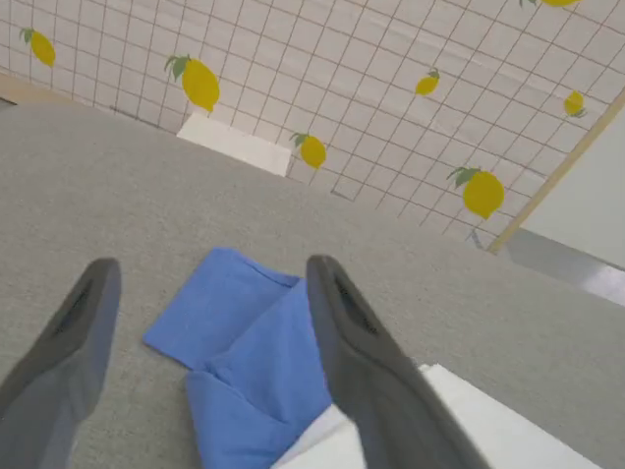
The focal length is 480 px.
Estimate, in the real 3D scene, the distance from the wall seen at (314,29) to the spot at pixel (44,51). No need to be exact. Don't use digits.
Five hundred fifty-four millimetres.
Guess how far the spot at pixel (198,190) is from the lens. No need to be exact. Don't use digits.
Four hundred fifteen millimetres.
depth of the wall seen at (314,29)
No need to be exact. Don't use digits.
Eight hundred seventy-five millimetres.
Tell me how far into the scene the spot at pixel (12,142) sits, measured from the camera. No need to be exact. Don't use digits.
Three hundred sixty-eight millimetres.
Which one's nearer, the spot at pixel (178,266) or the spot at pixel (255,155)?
The spot at pixel (178,266).
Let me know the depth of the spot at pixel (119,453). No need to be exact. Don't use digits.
Two hundred twenty-five millimetres.
